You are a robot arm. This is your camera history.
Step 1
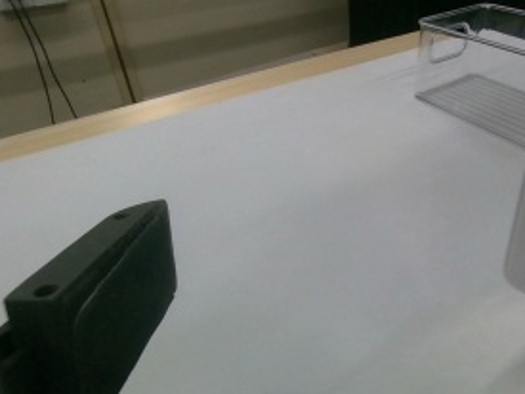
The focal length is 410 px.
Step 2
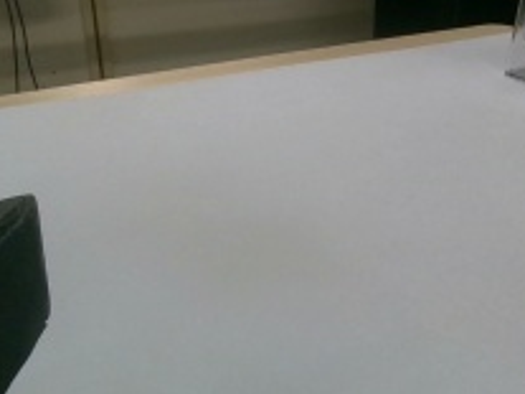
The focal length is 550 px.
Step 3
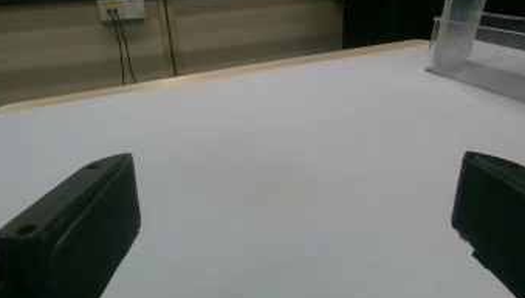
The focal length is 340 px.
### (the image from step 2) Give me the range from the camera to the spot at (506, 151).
around 36.4 cm

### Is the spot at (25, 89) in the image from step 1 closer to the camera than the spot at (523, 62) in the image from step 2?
nope

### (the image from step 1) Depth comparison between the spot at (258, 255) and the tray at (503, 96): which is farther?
the tray at (503, 96)

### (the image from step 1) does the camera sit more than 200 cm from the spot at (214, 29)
nope

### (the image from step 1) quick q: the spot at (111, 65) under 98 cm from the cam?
nope

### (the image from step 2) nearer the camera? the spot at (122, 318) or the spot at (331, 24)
the spot at (122, 318)

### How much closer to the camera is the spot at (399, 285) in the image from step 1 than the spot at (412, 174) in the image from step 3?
5.3 cm

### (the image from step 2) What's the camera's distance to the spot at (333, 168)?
around 33.9 cm

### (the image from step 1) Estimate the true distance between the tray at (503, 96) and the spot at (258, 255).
around 29.2 cm

